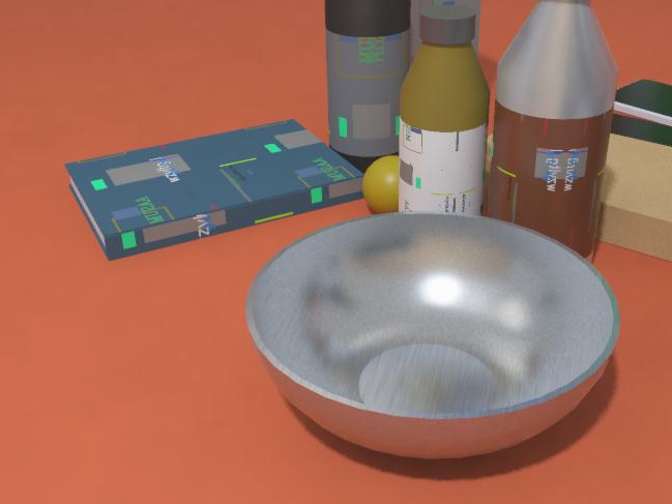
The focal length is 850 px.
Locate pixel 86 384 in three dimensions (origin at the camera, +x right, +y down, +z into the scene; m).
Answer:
(-0.121, 0.064, 0.418)

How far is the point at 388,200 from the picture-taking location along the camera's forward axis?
538 millimetres

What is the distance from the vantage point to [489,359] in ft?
1.370

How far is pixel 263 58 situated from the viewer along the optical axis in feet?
2.838

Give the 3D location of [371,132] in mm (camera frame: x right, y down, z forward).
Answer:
(25, -84, 600)

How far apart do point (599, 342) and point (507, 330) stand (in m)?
0.063

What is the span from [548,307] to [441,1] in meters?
0.308

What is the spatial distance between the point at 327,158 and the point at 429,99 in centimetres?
15.9

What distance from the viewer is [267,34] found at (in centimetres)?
94.0

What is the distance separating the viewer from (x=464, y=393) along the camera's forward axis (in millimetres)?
397

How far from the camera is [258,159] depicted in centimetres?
60.4

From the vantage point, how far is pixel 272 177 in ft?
1.895

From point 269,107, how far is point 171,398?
390 mm

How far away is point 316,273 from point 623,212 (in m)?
0.200

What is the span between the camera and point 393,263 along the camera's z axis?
45.1 cm

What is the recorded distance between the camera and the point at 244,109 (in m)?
0.740

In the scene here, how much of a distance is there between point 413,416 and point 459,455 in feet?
0.119

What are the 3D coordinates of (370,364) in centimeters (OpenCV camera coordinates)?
(1.7, 5.5, 41.8)
